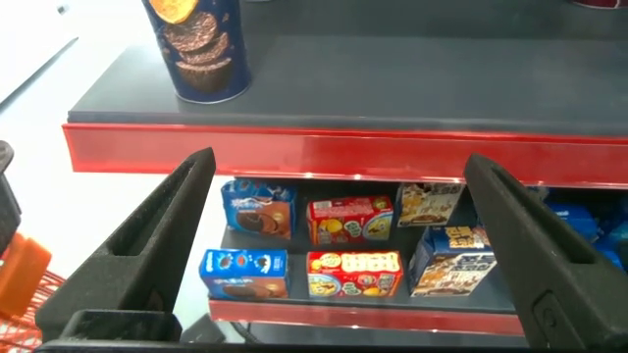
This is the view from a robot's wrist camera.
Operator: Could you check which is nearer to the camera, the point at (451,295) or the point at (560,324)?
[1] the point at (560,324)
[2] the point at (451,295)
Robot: 1
